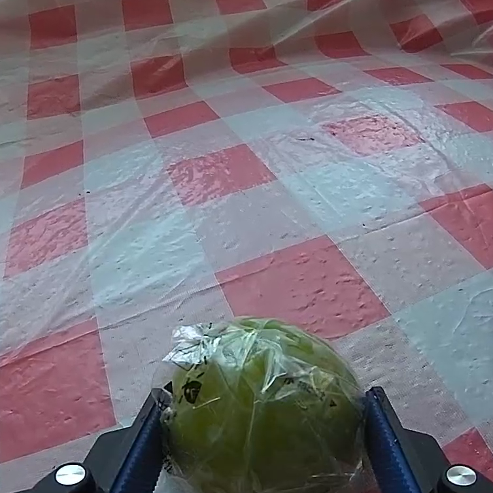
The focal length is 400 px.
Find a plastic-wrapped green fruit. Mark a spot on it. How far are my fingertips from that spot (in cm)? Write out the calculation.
Where the fingertips would meet: pixel (267, 402), depth ≈ 13.1 cm
Plastic-wrapped green fruit: pixel (264, 419), depth ≈ 9.1 cm
Ahead = object depth - fingertip depth = 9.1 - 13.1 = -4.0 cm
Right of the fingertips ≈ -0.1 cm
Down from the fingertips ≈ -0.6 cm
Total distance = √(ahead² + right² + down²) = √((-4.0)² + (-0.1)² + (-0.6)²) = 4.0 cm
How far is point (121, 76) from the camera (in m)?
0.36
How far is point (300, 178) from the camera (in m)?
0.23
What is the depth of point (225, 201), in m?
0.22
